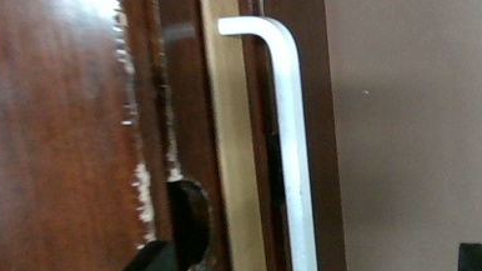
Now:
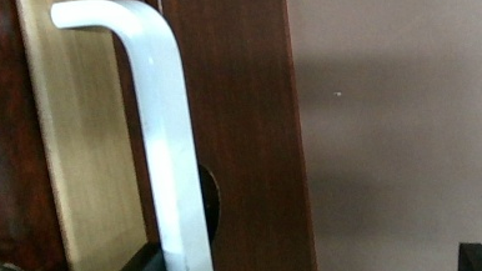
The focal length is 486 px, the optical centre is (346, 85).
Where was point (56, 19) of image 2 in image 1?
[221, 29]
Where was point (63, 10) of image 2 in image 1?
[225, 24]
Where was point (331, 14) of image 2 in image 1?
[361, 30]
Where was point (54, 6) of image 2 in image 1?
[220, 20]
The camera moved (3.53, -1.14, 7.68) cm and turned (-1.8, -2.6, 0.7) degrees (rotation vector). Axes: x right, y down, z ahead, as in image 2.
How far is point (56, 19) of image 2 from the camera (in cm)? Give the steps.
Same point in image 1: (221, 29)
Lens distortion: small
Without the rotation = (221, 29) rotated by (1.8, 2.6, -0.7) degrees = (243, 16)
Disparity in x = 243 - 56 = 187 px
Pixels from centre = 243 - 346 = -103 px
Depth = (focal length · move right - pixels from centre · move ahead) / disparity = (486 · 3.53 - (-103) · 7.68) / 187 = (1715.58 - (-791.04)) / 187 = 2506.62 / 187 = 13.4 cm
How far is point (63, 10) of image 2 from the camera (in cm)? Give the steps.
Same point in image 1: (225, 24)
Lens distortion: small
Without the rotation = (225, 24) rotated by (1.8, 2.6, -0.7) degrees = (247, 10)
Disparity in x = 247 - 63 = 184 px
Pixels from centre = 247 - 346 = -99 px
Depth = (focal length · move right - pixels from centre · move ahead) / disparity = (486 · 3.53 - (-99) · 7.68) / 184 = (1715.58 - (-760.32)) / 184 = 2475.9 / 184 = 13.5 cm
